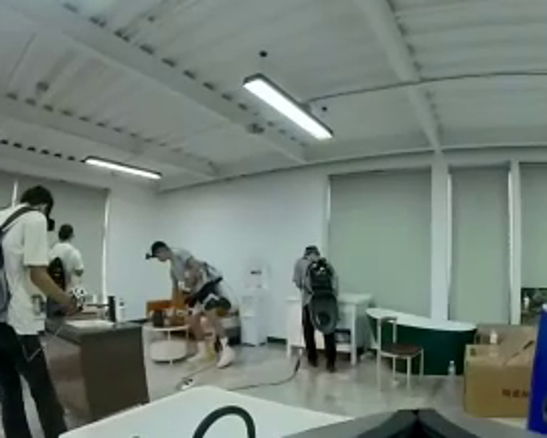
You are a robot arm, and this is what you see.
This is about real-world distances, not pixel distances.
Straight-line distance, pixel (493,217) to pixel (523,55): 2.1 m.
Taking depth into account, pixel (300,311) and pixel (353,57) are 3.1 m apart.
Pixel (250,260) appears at a camera distance of 5.3 m.
